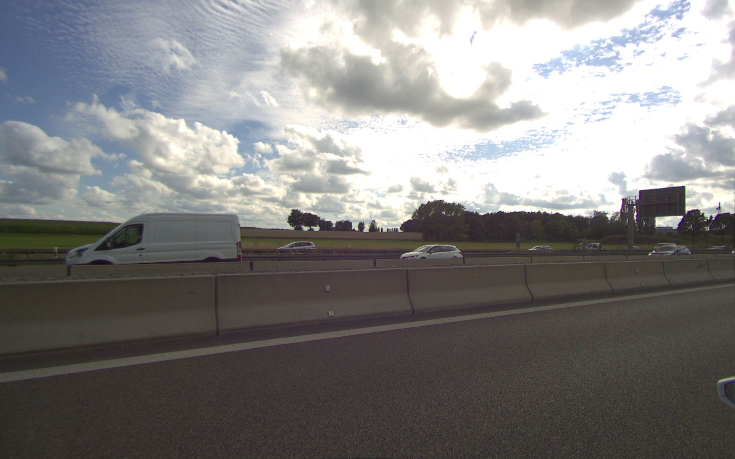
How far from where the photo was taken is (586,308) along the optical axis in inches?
308

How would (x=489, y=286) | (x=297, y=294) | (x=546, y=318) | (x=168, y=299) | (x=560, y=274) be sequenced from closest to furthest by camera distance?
(x=168, y=299), (x=297, y=294), (x=546, y=318), (x=489, y=286), (x=560, y=274)

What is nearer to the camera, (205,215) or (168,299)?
(168,299)

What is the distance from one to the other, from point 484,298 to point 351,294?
3.23 metres

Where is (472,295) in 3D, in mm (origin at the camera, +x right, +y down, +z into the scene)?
(2196, 1297, 8098)

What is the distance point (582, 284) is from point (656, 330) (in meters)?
4.22

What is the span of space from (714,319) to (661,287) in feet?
16.1

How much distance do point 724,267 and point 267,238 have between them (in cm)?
1850

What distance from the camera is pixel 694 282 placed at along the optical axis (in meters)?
12.6

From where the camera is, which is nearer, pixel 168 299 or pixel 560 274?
pixel 168 299

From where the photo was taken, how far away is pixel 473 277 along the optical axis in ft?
27.2

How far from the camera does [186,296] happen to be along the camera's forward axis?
5394 mm

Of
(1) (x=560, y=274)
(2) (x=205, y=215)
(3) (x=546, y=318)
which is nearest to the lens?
(3) (x=546, y=318)

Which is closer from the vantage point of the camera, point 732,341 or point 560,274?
point 732,341

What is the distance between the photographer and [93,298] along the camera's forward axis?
4839 millimetres

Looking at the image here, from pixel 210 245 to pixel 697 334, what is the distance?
43.9 ft

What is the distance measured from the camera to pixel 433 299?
7445mm

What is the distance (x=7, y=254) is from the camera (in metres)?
8.34

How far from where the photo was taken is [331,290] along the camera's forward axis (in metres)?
6.52

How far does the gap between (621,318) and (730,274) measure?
1344cm

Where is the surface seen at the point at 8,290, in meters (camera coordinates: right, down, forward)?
(-4.26, 0.66, 4.45)

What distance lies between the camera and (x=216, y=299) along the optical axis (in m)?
5.54

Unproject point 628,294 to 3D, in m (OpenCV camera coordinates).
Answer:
(6.72, 1.55, 9.81)
